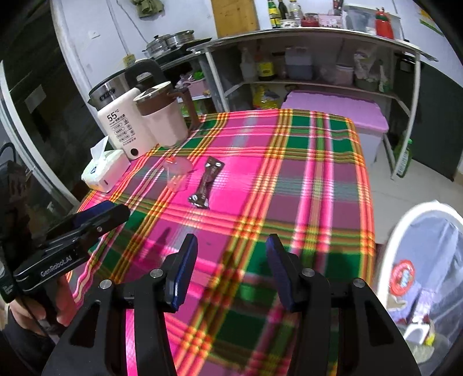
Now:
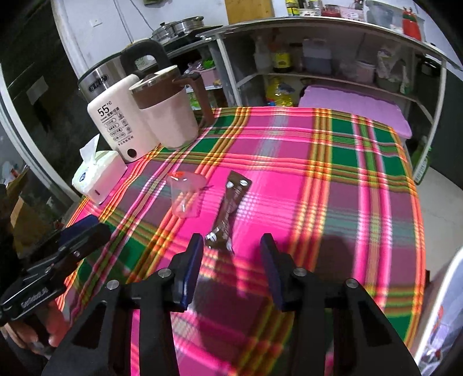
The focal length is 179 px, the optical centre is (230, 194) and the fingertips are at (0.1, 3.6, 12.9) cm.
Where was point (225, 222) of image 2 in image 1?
[203, 187]
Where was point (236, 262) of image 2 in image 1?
[211, 214]
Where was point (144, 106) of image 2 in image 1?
[146, 113]
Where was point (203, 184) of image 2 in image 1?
[190, 168]
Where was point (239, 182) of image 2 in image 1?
[215, 163]
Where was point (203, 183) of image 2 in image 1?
[190, 167]
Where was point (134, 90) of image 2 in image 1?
[138, 101]
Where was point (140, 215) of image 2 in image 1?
[143, 195]
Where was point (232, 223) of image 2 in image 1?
[209, 190]
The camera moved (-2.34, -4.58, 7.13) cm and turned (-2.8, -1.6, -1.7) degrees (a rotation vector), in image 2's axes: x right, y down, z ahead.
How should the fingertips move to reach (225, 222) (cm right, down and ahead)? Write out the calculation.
Same point in image 1: (203, 187)
Lens distortion: small
With the camera's turn undone = (203, 187) rotated by (2.8, 1.6, 1.7) degrees = (208, 178)
Shift in y = 178 − 222 = -44 px
Pixels from centre = 178 − 194 = -16 px
Depth = (focal length × move down − pixels from centre × move ahead) ÷ shift = (179 × (-4.58) − (-16) × 7.13) ÷ (-44) = (-819.82 − (-114.08)) ÷ (-44) = -705.74 ÷ (-44) = 16.0 cm
Right of the camera = (x − centre x) × depth ÷ focal length = (225 − 230) × 16.0 ÷ 179 = -0.4 cm
Down from the camera = (y − centre y) × depth ÷ focal length = (222 − 194) × 16.0 ÷ 179 = 2.5 cm
Offset = (right, down, depth) − fingertips = (-0.4, 2.5, 16.0) − (0.1, 3.6, 12.9) = (-0.5, -1.1, 3.1) cm
Between the fingers? no
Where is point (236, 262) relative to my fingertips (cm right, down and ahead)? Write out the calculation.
Same point in image 1: (211, 214)
Lens distortion: small
With the camera's turn undone = (211, 214) rotated by (2.8, 1.6, 1.7) degrees = (216, 205)
Shift in y = 205 − 262 = -57 px
Pixels from centre = 205 − 194 = 11 px
Depth = (focal length × move down − pixels from centre × move ahead) ÷ shift = (179 × (-4.58) − 11 × 7.13) ÷ (-57) = (-819.82 − 78.43) ÷ (-57) = -898.25 ÷ (-57) = 15.8 cm
Right of the camera ≈ 0.6 cm
Down from the camera ≈ 6.3 cm
Offset = (right, down, depth) − fingertips = (0.6, 6.3, 15.8) − (0.1, 3.6, 12.9) = (0.5, 2.7, 2.9) cm
Between the fingers? no
